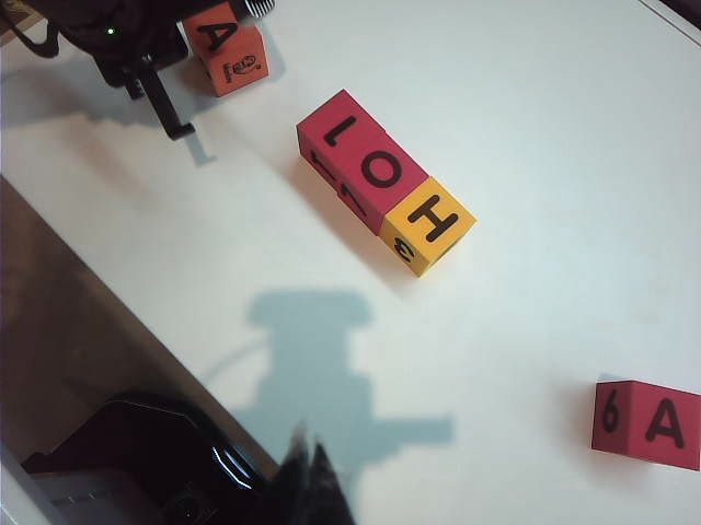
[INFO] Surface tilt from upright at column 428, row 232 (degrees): 88
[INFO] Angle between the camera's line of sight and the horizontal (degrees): 75
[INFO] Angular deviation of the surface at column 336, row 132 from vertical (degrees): 88
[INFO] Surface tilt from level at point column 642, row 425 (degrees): 0
